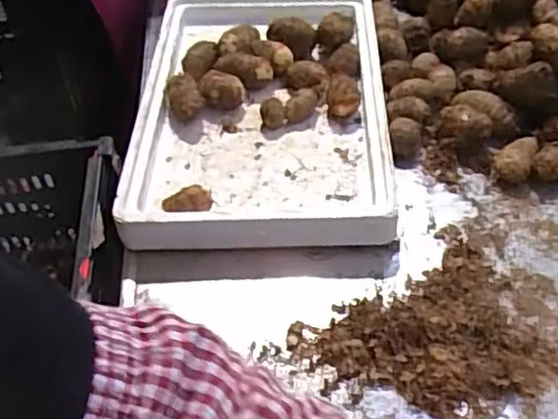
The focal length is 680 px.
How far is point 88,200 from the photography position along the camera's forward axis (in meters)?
0.75

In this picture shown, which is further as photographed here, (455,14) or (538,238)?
(455,14)

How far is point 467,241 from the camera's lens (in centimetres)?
73.0

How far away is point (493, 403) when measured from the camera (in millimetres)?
600

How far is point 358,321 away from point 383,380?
2.39 inches

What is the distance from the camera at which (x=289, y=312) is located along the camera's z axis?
723 millimetres

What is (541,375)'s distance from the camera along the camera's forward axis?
2.024ft

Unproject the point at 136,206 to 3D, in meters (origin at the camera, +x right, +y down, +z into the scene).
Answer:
(-0.154, -0.003, 0.736)

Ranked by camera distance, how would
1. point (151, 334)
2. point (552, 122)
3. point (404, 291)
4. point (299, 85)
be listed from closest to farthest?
point (151, 334) → point (404, 291) → point (552, 122) → point (299, 85)

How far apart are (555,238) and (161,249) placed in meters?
0.43

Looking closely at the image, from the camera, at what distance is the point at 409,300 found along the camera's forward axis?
0.68m

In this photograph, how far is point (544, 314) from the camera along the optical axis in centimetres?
66.2

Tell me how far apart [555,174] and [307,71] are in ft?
1.11

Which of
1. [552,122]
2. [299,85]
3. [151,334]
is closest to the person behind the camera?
[151,334]

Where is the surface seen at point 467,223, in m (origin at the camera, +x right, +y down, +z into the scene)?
(0.210, 0.015, 0.754)

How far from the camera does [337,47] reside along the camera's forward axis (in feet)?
3.05

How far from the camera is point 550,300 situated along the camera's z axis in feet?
2.20

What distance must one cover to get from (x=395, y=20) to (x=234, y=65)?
290 mm

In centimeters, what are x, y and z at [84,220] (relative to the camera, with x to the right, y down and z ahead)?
(-21.3, 1.2, 75.1)

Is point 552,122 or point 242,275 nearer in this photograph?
point 242,275

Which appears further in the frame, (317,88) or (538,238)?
(317,88)

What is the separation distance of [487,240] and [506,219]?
4.5 centimetres

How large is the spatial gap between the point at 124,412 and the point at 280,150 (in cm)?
55.2
